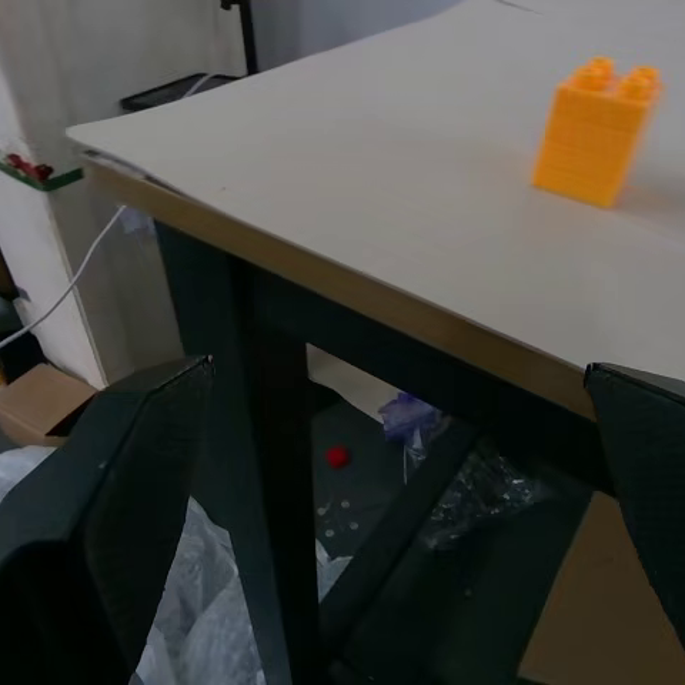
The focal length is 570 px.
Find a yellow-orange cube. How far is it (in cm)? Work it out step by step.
Location: (595, 132)
Opposite edges: (572, 199), (614, 71)
Size in pixels = √((614 - 572)² + (199 - 71)²) = 135 px
True size ≈ 5.2 cm
Depth = focal length · true size / size in pixels = 570 · 5.2 / 135 = 22.0 cm
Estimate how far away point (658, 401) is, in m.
0.08
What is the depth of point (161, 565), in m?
0.08
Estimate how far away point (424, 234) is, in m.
0.21
